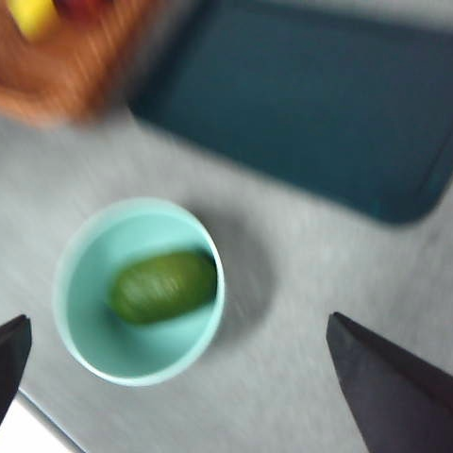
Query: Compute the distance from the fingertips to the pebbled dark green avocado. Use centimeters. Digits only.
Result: 15.3
